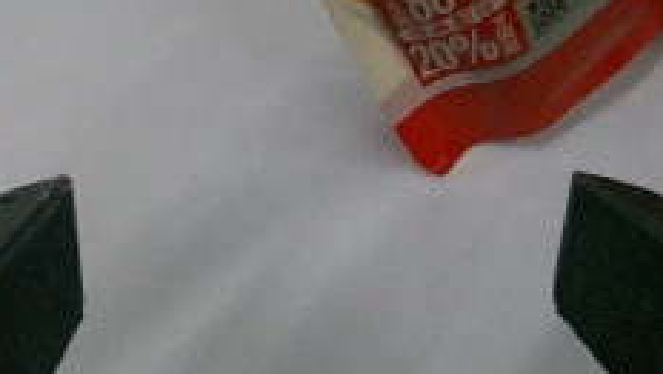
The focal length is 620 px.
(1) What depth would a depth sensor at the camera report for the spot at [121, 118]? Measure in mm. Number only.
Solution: 165
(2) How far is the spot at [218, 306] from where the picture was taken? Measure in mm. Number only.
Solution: 140
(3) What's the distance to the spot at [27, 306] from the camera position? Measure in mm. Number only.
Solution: 75
